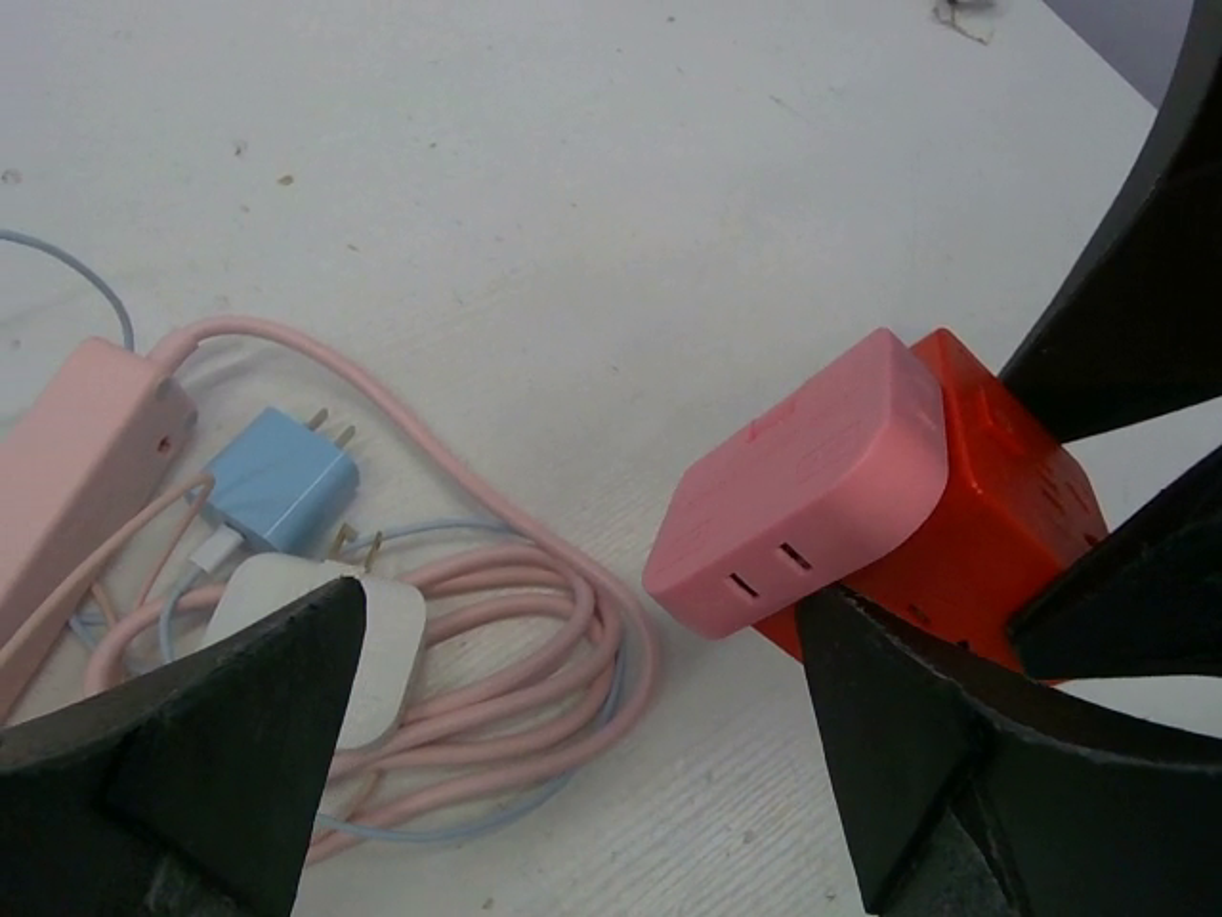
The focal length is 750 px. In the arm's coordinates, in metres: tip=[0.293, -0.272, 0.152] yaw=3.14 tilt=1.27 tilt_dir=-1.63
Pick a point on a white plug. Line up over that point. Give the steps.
White plug: at (270, 581)
Going straight down, the gripper lands at: (532, 683)
Gap right in the picture ≈ -0.088 m
Gap up in the picture ≈ 0.026 m
Picture right, in the arm's axes = (cos(yaw), sin(yaw)) = (cos(3.14), sin(3.14)) = (-1.000, 0.002)
Picture up, in the arm's axes = (-sin(yaw), cos(yaw)) = (-0.002, -1.000)
Move = gap right · picture right + gap up · picture up = -0.088 · (-1.000, 0.002) + 0.026 · (-0.002, -1.000) = (0.088, -0.026) m
Target = tip + move = (0.293, -0.272) + (0.088, -0.026) = (0.381, -0.298) m
Length of the move = √(0.088² + (-0.026)²) = 0.092 m
Lined up to begin with (within 0.02 m)? 0.092 ≥ 0.02, so no
